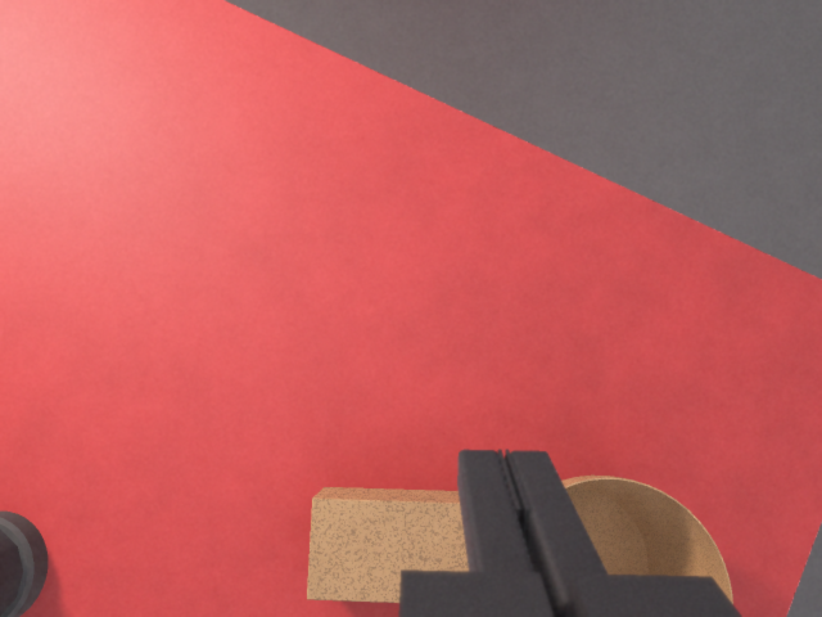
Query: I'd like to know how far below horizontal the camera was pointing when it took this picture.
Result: ~80 degrees
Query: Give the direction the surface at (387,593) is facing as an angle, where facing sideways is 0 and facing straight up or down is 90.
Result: ~90 degrees
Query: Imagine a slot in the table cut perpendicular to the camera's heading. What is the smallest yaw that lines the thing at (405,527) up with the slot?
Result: ~2 degrees
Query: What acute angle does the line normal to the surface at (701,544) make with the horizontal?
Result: ~5 degrees
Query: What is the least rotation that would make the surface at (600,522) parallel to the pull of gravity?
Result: ~90 degrees
